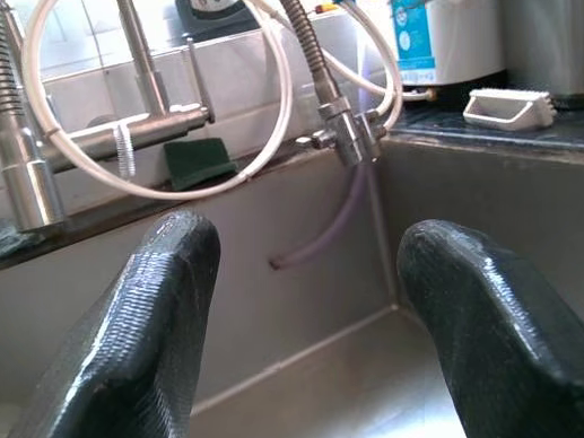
<question>What's nearer the camera in this picture, the spot at pixel 293,22 or the spot at pixel 63,55?
Options: the spot at pixel 293,22 | the spot at pixel 63,55</question>
<answer>the spot at pixel 293,22</answer>
<question>Estimate the distance that separates the spot at pixel 128,233 and the spot at pixel 293,22.
Options: 0.46m | 0.92m | 0.23m</question>
<answer>0.23m</answer>
<question>Identify the one closer to the camera: the spot at pixel 426,33 or the spot at pixel 20,106.
Options: the spot at pixel 20,106 | the spot at pixel 426,33</question>
<answer>the spot at pixel 20,106</answer>
<question>Depth of the spot at pixel 128,233 from the viewer?
Options: 1.80m | 0.41m | 0.19m | 0.85m</question>
<answer>0.41m</answer>
<question>Could you estimate how far the spot at pixel 278,242 is from the camera?
Options: 1.01m | 0.48m | 0.70m | 0.33m</question>
<answer>0.48m</answer>
<question>Please tell me the depth of the spot at pixel 168,163 as seen from the camera.
Options: 0.13m | 0.45m | 0.24m</question>
<answer>0.45m</answer>
<question>What is the Euclidean distance between the spot at pixel 426,33 and the spot at pixel 168,163?
Options: 0.14m | 0.29m | 0.58m</question>
<answer>0.29m</answer>
